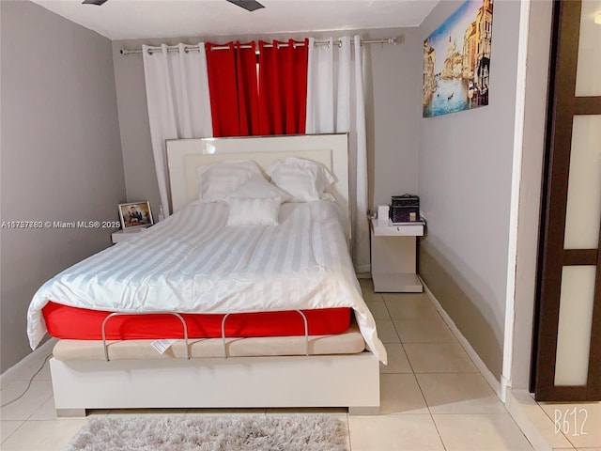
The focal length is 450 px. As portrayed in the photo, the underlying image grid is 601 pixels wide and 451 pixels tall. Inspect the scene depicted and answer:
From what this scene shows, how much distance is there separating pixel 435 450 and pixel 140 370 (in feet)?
4.58

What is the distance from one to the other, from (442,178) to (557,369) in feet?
5.10

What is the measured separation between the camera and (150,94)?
4.05 metres

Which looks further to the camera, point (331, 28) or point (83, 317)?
point (331, 28)

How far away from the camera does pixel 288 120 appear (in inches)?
159

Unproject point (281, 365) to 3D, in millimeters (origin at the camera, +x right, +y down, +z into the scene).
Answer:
(-91, 660, 2141)

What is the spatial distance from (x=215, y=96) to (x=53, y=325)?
2.49 m

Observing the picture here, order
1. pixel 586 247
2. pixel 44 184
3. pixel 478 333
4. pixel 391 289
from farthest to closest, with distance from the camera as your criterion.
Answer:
pixel 391 289 → pixel 44 184 → pixel 478 333 → pixel 586 247

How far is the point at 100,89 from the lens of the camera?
387 cm

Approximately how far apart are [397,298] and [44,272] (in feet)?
8.61

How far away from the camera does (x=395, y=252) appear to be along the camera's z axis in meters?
4.04

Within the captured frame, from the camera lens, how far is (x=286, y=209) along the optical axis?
3.60 meters

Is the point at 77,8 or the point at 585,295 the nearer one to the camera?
the point at 585,295

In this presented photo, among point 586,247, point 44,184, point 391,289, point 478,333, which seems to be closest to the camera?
point 586,247

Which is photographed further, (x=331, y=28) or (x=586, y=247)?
(x=331, y=28)

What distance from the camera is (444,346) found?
2.85 metres

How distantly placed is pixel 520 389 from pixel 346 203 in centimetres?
225

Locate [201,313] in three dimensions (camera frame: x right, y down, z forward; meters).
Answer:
(-0.45, 0.40, 2.08)

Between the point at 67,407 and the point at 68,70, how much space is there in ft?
7.99

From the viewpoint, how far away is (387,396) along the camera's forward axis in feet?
7.64

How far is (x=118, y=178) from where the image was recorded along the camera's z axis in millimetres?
4176

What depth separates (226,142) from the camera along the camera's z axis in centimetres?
405

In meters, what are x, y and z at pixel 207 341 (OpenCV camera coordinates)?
(-0.44, 0.54, 2.12)
